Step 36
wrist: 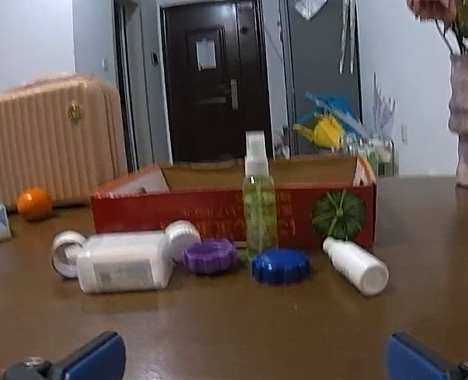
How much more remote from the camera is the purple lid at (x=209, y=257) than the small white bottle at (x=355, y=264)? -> 0.061 m
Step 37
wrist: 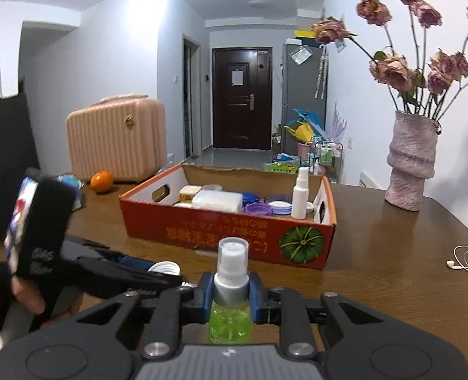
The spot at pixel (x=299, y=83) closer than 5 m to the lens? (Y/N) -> Y
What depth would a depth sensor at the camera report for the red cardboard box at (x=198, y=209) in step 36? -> 0.487 m
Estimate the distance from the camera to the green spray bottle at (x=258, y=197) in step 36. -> 0.433 m
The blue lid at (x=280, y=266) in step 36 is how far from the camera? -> 0.390 m
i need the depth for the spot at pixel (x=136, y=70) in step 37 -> 2.608 m
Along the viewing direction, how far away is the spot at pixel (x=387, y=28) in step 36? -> 2.192 m
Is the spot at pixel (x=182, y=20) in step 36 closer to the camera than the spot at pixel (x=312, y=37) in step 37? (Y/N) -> N
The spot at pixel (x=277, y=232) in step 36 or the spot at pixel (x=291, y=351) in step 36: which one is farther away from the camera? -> the spot at pixel (x=277, y=232) in step 36
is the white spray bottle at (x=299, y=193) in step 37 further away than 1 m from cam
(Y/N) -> N
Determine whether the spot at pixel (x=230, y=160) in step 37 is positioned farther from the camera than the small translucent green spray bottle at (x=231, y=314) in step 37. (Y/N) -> Y
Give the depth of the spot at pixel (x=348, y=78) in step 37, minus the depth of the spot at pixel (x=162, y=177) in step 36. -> 1.076 m
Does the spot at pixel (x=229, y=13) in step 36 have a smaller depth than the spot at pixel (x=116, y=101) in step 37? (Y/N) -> N
